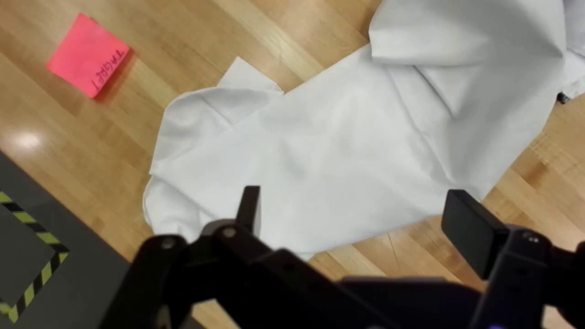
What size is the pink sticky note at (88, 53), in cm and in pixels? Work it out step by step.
True size ~ 7.6 cm
Edge pixels: (70, 82), (105, 30)
Size in pixels = sqrt((105 - 70)**2 + (82 - 30)**2) = 63 px
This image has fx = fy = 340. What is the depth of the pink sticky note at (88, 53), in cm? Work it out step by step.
Depth = focal length * true size / size in pixels = 340 * 7.6 / 63 = 41.0 cm
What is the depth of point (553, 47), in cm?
28.2
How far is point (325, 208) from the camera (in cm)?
36.9
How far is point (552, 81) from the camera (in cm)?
29.3
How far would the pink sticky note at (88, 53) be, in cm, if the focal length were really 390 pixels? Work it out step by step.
Depth = focal length * true size / size in pixels = 390 * 7.6 / 63 = 47.0 cm
